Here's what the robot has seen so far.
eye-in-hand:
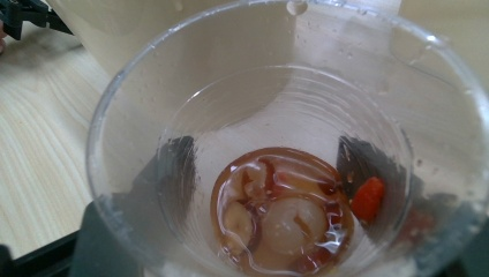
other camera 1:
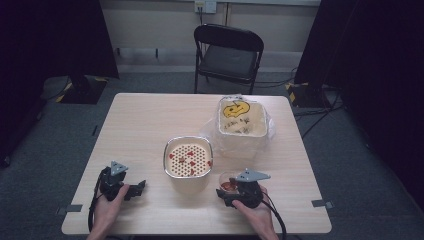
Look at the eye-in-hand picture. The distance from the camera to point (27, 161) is 7.2 in.
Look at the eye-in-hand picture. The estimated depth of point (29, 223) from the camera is 6.0 in.
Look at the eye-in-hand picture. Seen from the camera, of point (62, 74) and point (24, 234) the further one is point (62, 74).
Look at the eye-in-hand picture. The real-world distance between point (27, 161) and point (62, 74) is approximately 4.1 in.
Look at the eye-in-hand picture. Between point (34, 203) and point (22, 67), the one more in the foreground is point (34, 203).
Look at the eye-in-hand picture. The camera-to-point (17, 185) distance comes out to 6.7 in.
